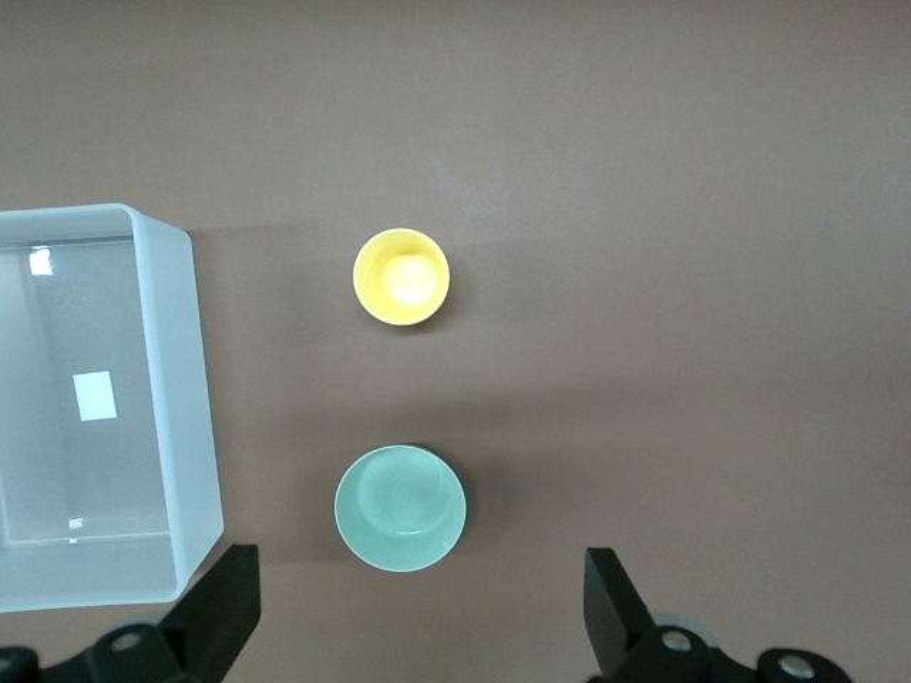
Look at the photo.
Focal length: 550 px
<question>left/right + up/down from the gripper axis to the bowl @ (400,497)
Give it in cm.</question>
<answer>Go 4.8 cm left and 11.7 cm down.</answer>
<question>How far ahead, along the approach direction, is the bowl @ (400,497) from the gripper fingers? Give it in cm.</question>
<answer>The bowl @ (400,497): 36.7 cm.</answer>
